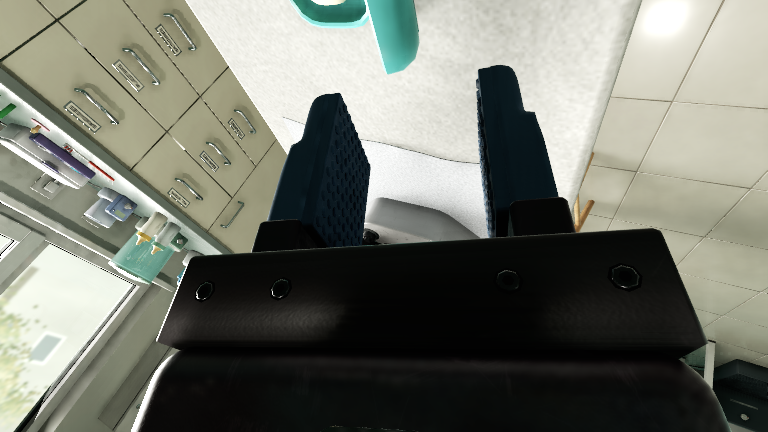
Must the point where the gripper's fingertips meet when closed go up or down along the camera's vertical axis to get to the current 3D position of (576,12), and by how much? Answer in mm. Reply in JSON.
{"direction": "up", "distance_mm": 89}

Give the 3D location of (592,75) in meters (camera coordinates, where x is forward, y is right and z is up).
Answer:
(0.240, 0.140, 0.094)

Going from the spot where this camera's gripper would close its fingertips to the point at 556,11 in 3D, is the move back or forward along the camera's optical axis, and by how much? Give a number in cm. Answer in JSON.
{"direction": "forward", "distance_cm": 9.0}

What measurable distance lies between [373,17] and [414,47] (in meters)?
0.03

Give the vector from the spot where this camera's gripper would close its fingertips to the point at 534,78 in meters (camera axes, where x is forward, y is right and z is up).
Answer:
(0.132, 0.097, 0.067)

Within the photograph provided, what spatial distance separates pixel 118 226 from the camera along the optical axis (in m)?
1.72

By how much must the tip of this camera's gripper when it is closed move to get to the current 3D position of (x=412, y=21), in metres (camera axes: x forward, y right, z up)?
(0.057, 0.003, 0.068)

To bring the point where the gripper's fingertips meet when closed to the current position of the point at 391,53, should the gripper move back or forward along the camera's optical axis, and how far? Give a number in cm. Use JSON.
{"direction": "forward", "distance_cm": 6.6}

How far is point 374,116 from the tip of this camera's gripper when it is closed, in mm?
250

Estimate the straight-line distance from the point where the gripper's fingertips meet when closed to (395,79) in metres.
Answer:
0.21

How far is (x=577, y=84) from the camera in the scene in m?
0.25

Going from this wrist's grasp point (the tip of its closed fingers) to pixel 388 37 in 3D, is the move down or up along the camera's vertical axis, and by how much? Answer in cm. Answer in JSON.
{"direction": "up", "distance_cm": 6.0}

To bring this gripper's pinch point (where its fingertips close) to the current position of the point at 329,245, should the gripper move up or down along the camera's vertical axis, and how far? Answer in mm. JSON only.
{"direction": "down", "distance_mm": 40}

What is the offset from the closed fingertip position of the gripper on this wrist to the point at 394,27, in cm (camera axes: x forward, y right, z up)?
(5.4, -0.6, 6.3)

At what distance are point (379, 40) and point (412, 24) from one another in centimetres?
1.9

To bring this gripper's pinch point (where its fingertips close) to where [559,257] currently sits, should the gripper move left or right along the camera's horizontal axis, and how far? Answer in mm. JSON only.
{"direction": "right", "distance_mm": 19}

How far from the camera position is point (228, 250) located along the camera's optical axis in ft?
5.30

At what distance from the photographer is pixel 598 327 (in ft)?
0.18

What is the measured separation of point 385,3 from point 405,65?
0.127 feet

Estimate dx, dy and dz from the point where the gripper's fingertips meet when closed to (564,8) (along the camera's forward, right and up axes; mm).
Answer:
(87, 96, 92)
